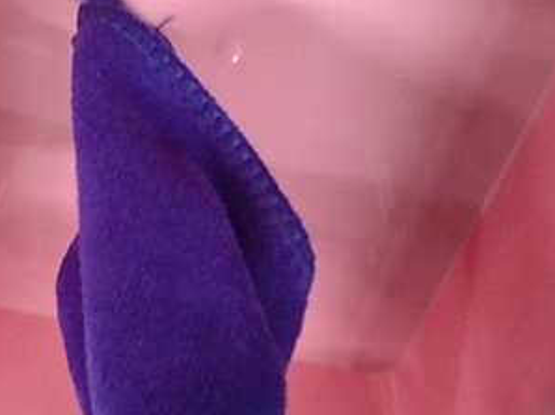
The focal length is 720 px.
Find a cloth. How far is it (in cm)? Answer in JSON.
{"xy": [189, 265], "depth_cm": 13.8}
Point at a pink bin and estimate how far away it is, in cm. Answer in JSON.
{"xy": [503, 25], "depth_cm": 23.2}
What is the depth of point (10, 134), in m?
0.274
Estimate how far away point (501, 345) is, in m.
0.245
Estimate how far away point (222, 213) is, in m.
0.145
